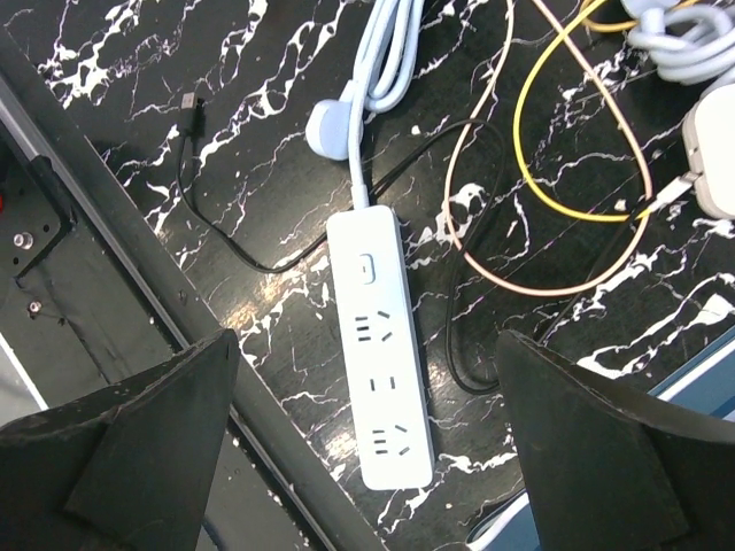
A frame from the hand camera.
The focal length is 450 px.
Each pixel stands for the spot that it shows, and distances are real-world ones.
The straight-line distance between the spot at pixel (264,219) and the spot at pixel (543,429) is 26.0 centimeters.
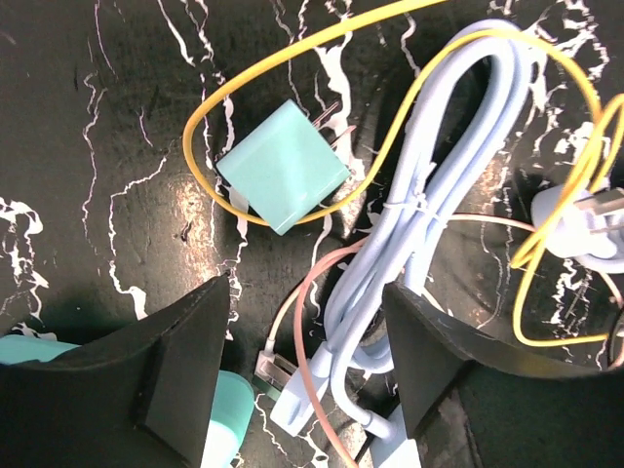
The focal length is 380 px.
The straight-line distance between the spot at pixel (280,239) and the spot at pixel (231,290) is 3.8 centimeters.
